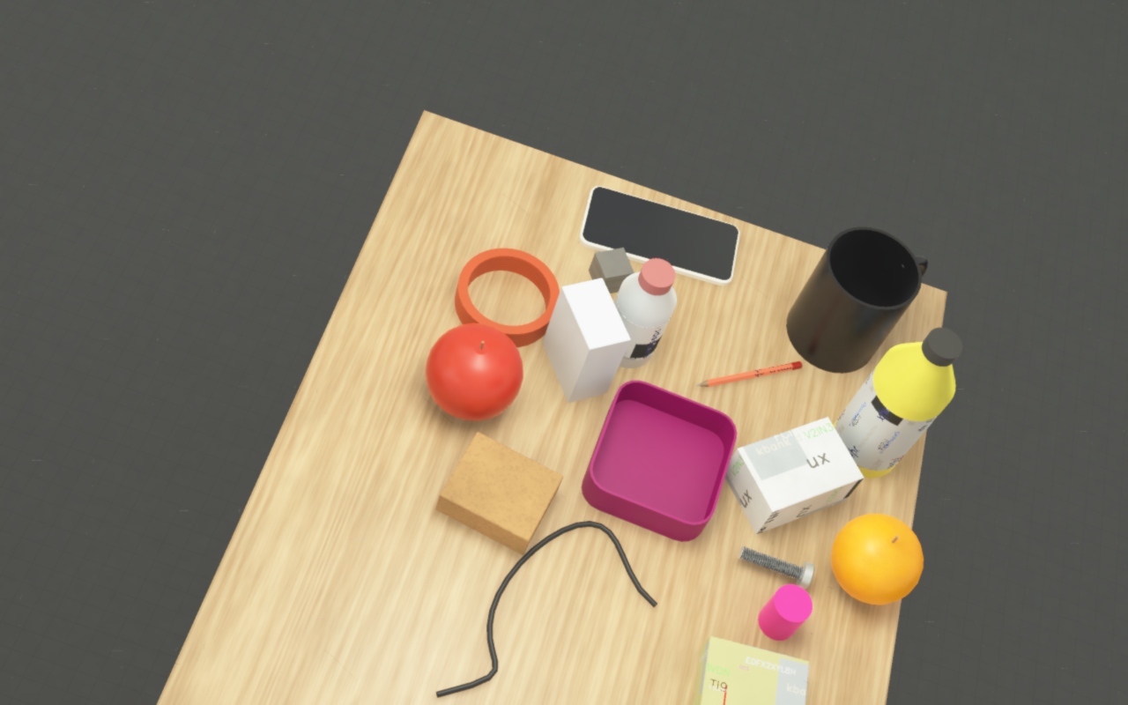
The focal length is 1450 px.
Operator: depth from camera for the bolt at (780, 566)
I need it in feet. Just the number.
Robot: 4.0
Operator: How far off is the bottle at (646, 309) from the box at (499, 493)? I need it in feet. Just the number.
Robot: 0.7
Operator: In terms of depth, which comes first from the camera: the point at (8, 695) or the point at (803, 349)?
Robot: point at (803, 349)
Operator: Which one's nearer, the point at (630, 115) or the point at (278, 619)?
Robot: point at (278, 619)
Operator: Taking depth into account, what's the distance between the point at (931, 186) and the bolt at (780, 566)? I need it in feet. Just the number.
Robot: 5.5
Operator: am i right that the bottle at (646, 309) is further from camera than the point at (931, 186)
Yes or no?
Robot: No.
